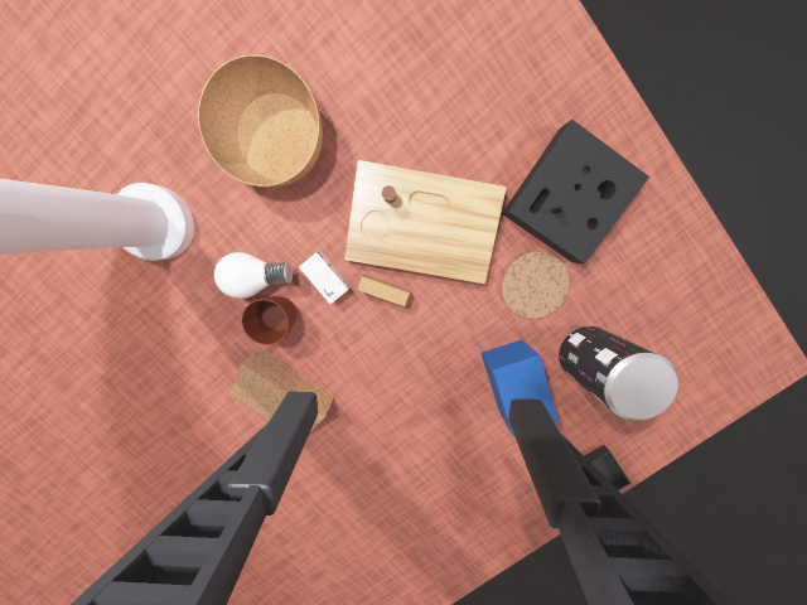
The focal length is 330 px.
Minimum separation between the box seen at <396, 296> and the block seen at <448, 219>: 1.5 centimeters
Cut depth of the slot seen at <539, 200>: 1.7 centimeters
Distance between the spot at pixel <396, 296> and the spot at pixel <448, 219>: 11.0 centimeters
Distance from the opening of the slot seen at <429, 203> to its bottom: 0.4 centimeters
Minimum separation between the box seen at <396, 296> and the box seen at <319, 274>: 1.1 centimeters
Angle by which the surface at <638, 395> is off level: 0 degrees
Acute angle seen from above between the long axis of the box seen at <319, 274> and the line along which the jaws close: 50 degrees
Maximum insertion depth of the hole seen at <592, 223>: 1.4 centimeters
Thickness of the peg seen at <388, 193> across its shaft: 1.6 centimeters
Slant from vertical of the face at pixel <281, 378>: 0 degrees
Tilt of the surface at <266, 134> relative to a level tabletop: 0 degrees
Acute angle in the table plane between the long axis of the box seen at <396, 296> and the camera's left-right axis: 20 degrees
